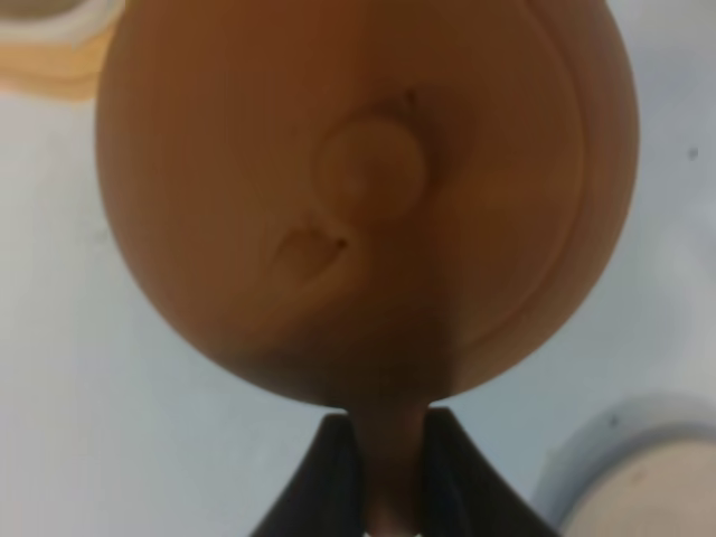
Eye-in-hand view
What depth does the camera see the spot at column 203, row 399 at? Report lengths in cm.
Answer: 23.9cm
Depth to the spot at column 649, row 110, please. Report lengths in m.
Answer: 0.254m
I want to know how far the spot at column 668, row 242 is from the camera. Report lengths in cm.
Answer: 27.0cm
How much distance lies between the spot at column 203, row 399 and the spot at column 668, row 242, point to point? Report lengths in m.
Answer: 0.187m
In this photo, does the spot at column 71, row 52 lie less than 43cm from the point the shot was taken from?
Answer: yes
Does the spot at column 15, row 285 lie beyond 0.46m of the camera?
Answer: no
